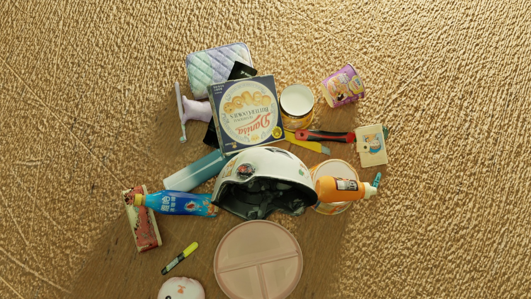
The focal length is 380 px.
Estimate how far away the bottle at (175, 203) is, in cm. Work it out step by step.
Edges: (133, 202), (218, 207)
True span across the view ≈ 22.1 cm
Apparent span = √((218 - 133)² + (207 - 202)²) = 85 px
Depth = focal length · true span / apparent span = 380 · 22.1 / 85 = 98.8 cm
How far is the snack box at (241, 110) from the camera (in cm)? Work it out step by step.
Edges: (239, 78), (253, 147)
True span across the view ≈ 18.2 cm
Apparent span = √((253 - 239)² + (147 - 78)²) = 70 px
Depth = focal length · true span / apparent span = 380 · 18.2 / 70 = 98.8 cm
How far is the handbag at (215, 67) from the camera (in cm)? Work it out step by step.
Edges: (187, 78), (252, 63)
True span across the view ≈ 19.4 cm
Apparent span = √((252 - 187)² + (78 - 63)²) = 67 px
Depth = focal length · true span / apparent span = 380 · 19.4 / 67 = 110.0 cm
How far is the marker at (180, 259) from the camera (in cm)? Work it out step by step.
Edges: (161, 274), (198, 243)
True span across the view ≈ 12.9 cm
Apparent span = √((198 - 161)² + (274 - 243)²) = 48 px
Depth = focal length · true span / apparent span = 380 · 12.9 / 48 = 102.1 cm
